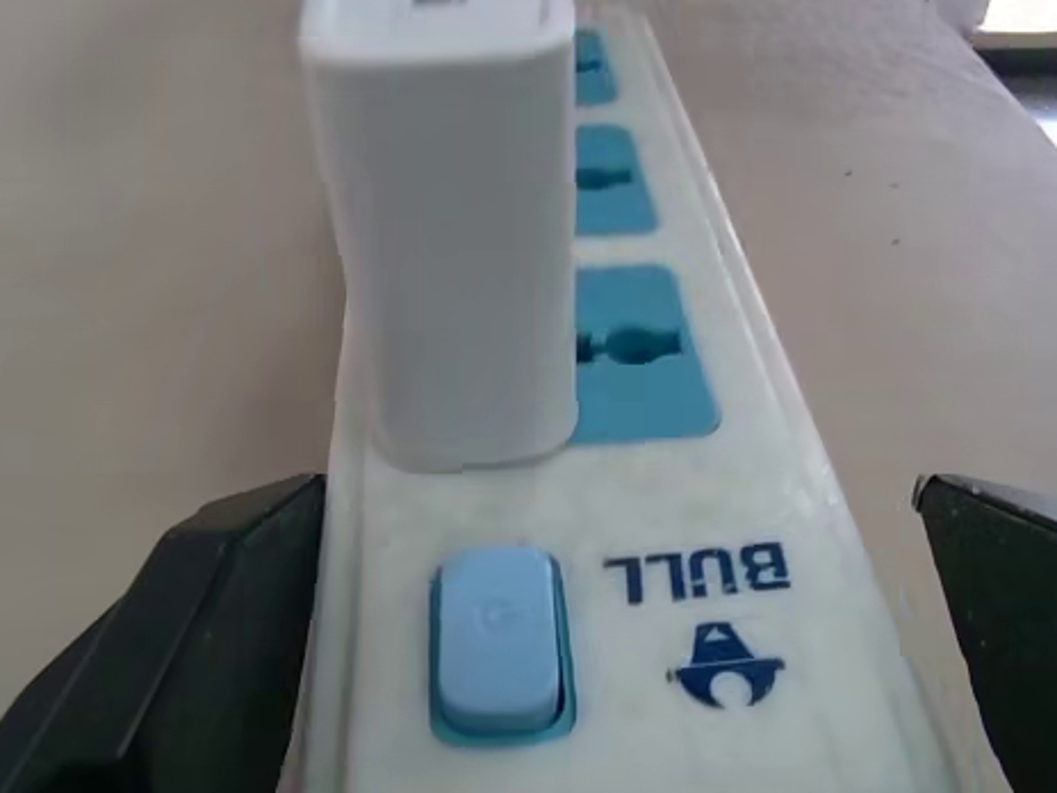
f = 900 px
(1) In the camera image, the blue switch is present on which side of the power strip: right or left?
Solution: Left
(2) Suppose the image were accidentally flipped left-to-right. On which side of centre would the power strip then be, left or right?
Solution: Left
